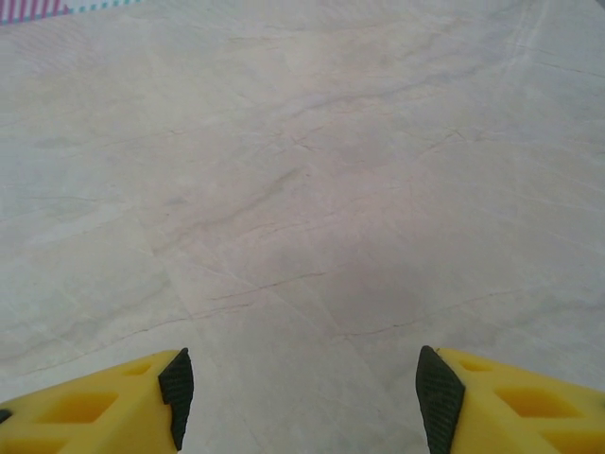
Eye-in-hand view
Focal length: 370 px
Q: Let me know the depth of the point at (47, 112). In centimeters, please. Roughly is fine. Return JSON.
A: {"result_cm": 29}
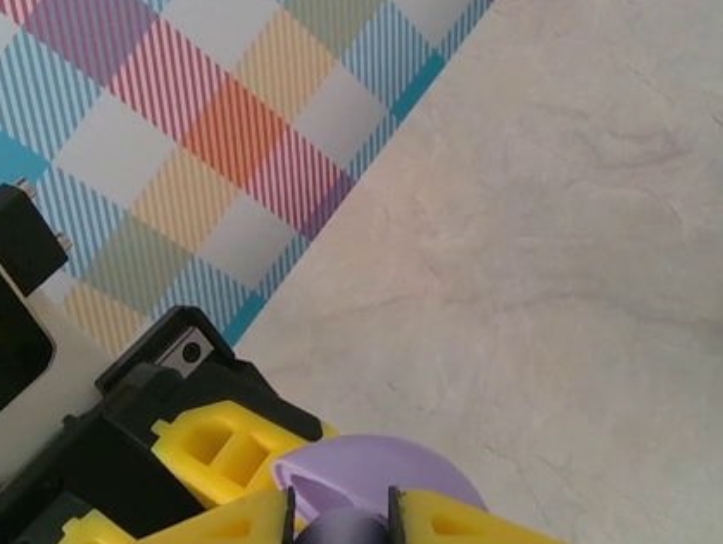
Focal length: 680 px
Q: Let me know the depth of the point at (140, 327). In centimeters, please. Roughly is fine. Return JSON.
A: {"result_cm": 73}
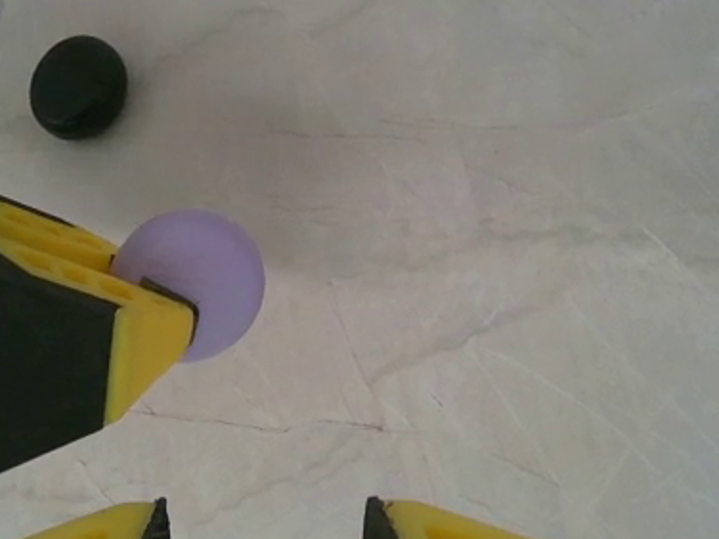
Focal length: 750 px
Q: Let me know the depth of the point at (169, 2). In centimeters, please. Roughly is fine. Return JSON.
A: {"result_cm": 34}
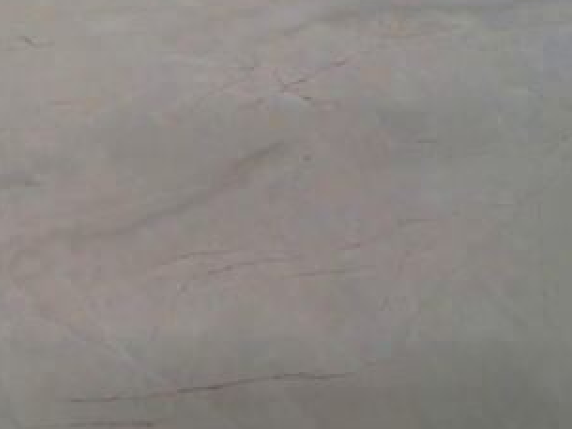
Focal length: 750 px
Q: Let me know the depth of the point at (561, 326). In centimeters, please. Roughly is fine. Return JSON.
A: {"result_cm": 18}
